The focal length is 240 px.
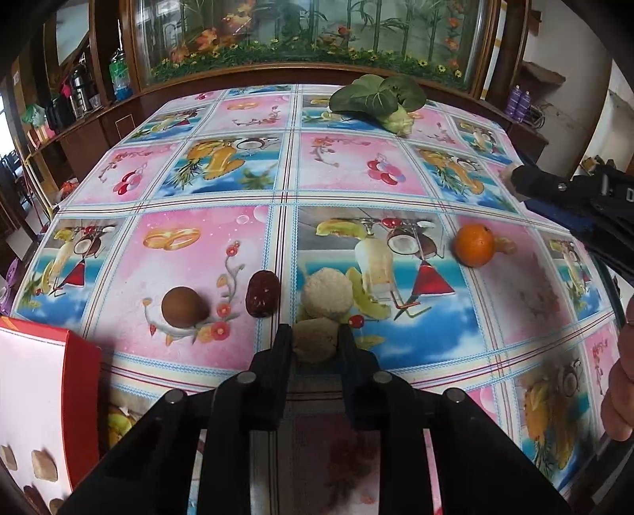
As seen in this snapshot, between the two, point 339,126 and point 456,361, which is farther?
point 339,126

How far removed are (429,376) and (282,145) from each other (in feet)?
0.861

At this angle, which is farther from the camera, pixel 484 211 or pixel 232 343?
pixel 484 211

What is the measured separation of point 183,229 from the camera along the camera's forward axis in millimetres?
171

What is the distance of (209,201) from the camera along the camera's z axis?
0.621ft

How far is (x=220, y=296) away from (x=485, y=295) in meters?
0.185

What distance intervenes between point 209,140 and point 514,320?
373 mm

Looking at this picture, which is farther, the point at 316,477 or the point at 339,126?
the point at 339,126

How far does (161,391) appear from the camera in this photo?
0.103 m

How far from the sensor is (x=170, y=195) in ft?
0.640

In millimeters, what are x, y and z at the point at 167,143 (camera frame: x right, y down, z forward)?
(-204, -172, 262)

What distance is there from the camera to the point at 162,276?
0.146 m

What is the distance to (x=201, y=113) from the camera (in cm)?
32.4

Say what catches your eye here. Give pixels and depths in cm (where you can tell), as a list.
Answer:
- dark red date [261, 294]: 12.8 cm
- leafy green vegetable [377, 99]: 27.0 cm
- planted glass tank [300, 35]
- brown round fruit [182, 307]: 11.4 cm
- red box [81, 400]

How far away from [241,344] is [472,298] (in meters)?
0.155

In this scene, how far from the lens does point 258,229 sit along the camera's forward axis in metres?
0.173

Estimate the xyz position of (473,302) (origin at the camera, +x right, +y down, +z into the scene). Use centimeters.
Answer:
(11.3, 2.4, 14.6)

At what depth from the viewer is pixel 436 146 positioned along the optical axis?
290 mm
